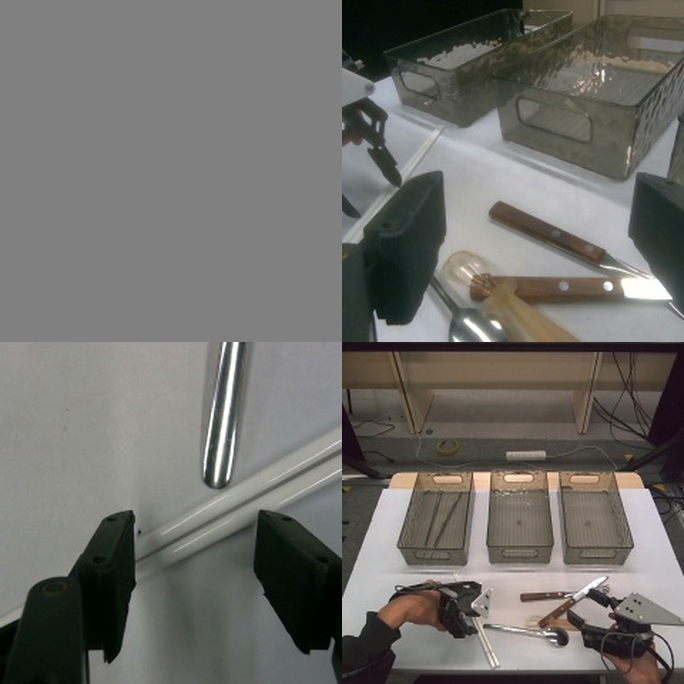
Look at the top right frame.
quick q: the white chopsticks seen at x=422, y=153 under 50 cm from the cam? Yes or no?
Yes.
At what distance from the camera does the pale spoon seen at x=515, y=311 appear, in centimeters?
18.2 cm.
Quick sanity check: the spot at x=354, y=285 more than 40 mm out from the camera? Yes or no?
Yes.
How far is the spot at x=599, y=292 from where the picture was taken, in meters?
0.192 m.
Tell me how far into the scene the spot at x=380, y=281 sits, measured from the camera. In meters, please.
0.070 m.
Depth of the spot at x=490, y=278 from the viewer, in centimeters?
20.4 cm.
